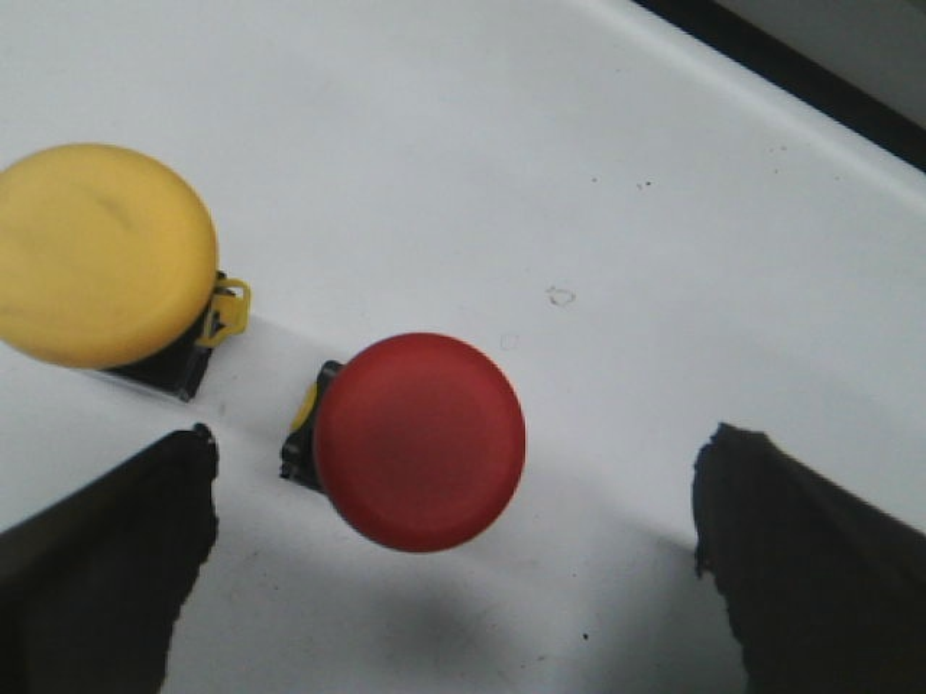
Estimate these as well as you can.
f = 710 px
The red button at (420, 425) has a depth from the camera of 0.13 m.
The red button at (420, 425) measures 0.04 m across.
